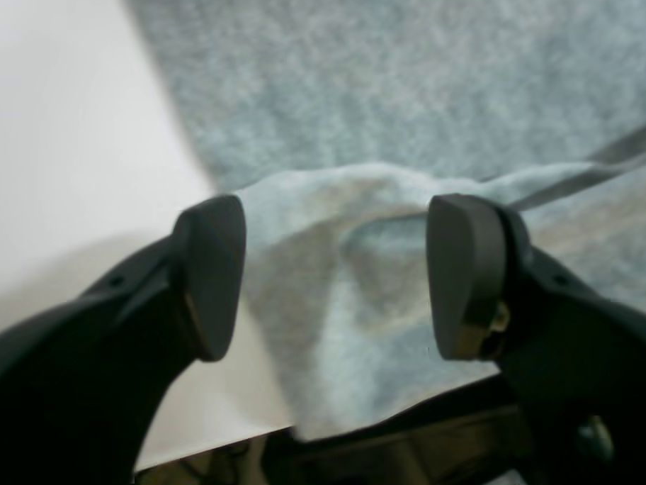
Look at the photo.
What distance is the table at pixel (13, 127) from the camera at?
=> It's about 15.2 centimetres away.
What distance is point (94, 316) from the camera at?
=> It's about 6.7 centimetres away.
What distance is point (627, 216) from the camera at?
=> It's about 12.7 centimetres away.
What distance is point (520, 354) from the camera at?
=> It's about 7.8 centimetres away.
What distance is point (246, 56) from the camera at?
=> It's about 12.7 centimetres away.
